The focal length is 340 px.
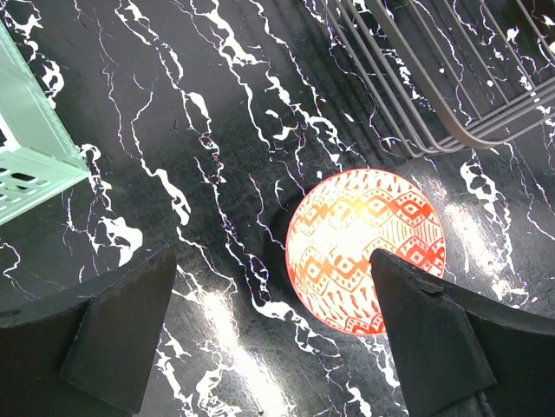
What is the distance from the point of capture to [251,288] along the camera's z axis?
28.6 cm

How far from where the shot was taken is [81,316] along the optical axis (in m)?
0.077

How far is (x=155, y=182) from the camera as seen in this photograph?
0.940ft

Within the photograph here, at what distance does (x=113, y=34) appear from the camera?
0.294 m

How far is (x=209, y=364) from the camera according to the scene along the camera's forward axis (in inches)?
10.95

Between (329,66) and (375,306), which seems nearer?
(375,306)

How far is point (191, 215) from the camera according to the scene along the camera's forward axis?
0.287 meters

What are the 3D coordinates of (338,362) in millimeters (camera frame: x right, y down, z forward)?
(51, 128, 286)

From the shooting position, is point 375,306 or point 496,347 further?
point 375,306

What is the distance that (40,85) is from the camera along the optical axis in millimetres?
285

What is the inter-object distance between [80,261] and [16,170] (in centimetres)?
9.0

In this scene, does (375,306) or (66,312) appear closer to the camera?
(66,312)

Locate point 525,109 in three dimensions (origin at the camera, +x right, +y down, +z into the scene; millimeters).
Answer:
(235, -98, 319)

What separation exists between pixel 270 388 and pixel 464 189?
0.805ft

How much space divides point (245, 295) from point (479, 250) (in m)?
0.213

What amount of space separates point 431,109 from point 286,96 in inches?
5.32

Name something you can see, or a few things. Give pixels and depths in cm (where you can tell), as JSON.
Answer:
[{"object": "bowl", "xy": [364, 252]}, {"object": "table", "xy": [270, 291], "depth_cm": 28.7}]

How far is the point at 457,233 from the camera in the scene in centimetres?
30.4
